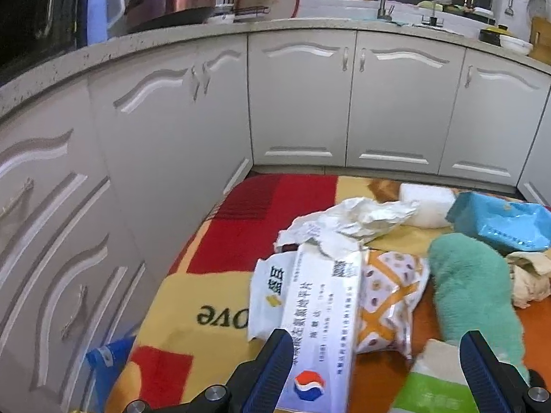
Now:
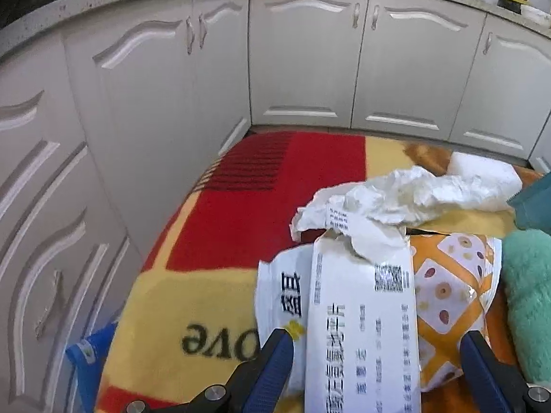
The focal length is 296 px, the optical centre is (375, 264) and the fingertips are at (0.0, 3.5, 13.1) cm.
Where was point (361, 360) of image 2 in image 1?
[316, 317]
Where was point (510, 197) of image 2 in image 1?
[445, 215]
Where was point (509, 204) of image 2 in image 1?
[447, 221]
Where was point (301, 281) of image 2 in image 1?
[284, 273]
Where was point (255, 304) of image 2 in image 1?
[250, 289]
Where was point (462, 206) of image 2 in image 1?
[391, 222]
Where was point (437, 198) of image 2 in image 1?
[373, 218]
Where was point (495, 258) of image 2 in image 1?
[425, 270]
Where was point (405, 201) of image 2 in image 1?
[355, 220]
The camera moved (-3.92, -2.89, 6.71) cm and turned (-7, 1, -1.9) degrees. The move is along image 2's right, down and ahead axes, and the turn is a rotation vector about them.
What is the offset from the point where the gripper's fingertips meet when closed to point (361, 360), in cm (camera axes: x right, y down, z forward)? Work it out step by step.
In image 1: (316, 317)
Lens distortion: small
Corrected for the turn = (316, 317) rotated by (7, -1, 1.9) degrees = (310, 278)
Parallax in y = 278 - 360 = -82 px
Pixels from centre = 278 - 264 = 14 px
Depth = (focal length × move down - pixels from centre × move ahead) / parallax = (296 × (-2.89) - 14 × 6.71) / (-82) = (-855.44 - 93.94) / (-82) = -949.38 / (-82) = 11.6 cm
Right of the camera = (x - centre x) × depth / focal length = (361 - 375) × 11.6 / 296 = -0.5 cm
Down from the camera = (y - centre y) × depth / focal length = (360 - 264) × 11.6 / 296 = 3.8 cm
Offset = (right, down, depth) - fingertips = (-0.5, 3.8, 11.6) - (0.0, 3.5, 13.1) = (-0.5, 0.3, -1.5) cm
Would closing now pinch that exact spot? yes
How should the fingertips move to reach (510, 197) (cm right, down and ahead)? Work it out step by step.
In image 1: (445, 215)
Lens distortion: too large to triangulate
Estimated depth ≈ 21.9 cm
Right of the camera ≈ 11.0 cm
Down from the camera ≈ -5.5 cm
Offset = (right, down, depth) - fingertips = (11.0, -5.5, 21.9) - (0.0, 3.5, 13.1) = (11.0, -9.0, 8.8) cm
Would closing now pinch that exact spot? no
